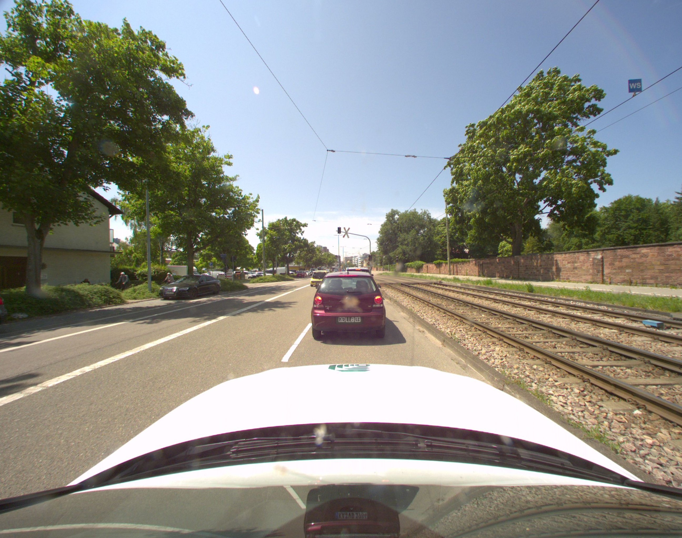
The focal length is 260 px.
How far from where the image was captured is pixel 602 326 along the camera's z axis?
6355mm

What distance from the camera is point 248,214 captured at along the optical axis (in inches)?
843

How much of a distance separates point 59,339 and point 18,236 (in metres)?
16.0

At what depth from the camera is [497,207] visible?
68.2ft

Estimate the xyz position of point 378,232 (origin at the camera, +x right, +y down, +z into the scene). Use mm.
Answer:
(9955, -10482, 76832)

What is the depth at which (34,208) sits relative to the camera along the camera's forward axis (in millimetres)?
9719

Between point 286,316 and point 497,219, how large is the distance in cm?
2005

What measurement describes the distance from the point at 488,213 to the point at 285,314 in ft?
73.0

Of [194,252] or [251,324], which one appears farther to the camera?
[194,252]

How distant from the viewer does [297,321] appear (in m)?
7.49

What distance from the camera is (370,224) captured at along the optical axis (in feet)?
81.1

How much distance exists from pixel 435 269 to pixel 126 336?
43.5 metres

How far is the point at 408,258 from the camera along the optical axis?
66.7 m

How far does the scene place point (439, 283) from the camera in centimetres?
2254

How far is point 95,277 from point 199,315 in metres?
17.2

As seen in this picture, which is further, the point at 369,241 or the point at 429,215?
the point at 429,215

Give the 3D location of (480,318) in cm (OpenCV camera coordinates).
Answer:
(407, 153, 773)

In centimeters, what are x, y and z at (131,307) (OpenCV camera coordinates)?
(-1042, 190, 1238)

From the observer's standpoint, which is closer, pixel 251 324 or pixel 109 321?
pixel 251 324

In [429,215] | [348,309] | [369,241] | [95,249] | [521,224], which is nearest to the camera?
[348,309]

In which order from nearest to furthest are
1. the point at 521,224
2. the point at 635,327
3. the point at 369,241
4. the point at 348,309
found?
the point at 348,309
the point at 635,327
the point at 521,224
the point at 369,241

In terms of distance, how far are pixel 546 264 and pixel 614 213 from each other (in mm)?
61996

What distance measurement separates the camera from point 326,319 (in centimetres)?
522
